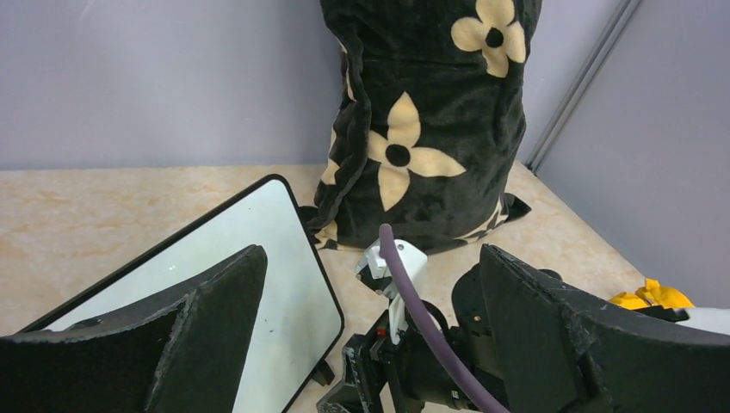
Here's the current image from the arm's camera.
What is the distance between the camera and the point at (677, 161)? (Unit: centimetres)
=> 71.9 centimetres.
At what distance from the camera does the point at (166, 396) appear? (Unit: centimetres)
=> 7.9 centimetres.
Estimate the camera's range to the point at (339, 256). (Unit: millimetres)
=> 571 millimetres.
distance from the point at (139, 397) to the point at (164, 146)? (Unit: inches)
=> 25.3 inches.
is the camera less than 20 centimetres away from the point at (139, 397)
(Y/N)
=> Y.
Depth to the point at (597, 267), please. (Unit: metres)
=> 0.707 metres.
